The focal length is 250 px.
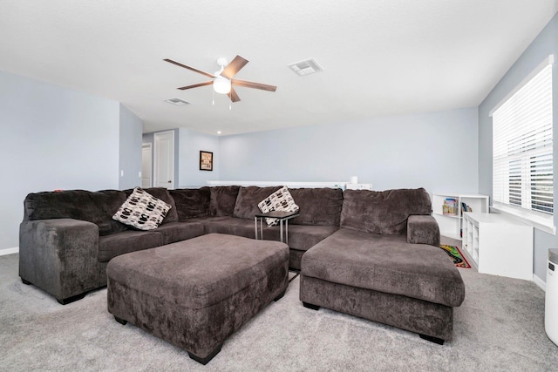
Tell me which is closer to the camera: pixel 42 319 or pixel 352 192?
pixel 42 319

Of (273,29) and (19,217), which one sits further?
(19,217)

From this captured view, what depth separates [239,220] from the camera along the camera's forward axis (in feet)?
10.9

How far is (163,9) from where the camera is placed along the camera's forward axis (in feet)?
6.61

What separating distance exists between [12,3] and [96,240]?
6.65 ft

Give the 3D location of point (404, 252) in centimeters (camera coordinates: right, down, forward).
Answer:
(91, 48, 179)

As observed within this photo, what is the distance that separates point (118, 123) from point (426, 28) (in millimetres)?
4784

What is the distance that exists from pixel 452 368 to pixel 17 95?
5347 mm

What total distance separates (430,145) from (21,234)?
618 cm

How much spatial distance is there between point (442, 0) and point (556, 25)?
3.64ft

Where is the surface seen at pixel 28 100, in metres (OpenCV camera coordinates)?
(-3.48, -1.19, 3.41)

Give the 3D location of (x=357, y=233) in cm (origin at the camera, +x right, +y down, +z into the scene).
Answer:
(78, 48, 245)

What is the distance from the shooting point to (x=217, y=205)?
12.4 feet

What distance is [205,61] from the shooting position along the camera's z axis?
2.85 metres

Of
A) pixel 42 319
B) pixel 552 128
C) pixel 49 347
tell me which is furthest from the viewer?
pixel 552 128

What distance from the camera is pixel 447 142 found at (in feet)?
15.7

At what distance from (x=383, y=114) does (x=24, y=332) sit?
5.81 meters

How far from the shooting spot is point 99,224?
252 centimetres

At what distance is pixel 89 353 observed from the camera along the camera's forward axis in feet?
4.51

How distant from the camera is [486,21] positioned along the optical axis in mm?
2145

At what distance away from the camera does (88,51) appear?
2.67 m

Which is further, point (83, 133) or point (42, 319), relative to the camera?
point (83, 133)

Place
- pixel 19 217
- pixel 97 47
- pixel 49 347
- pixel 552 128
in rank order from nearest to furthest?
pixel 49 347, pixel 552 128, pixel 97 47, pixel 19 217
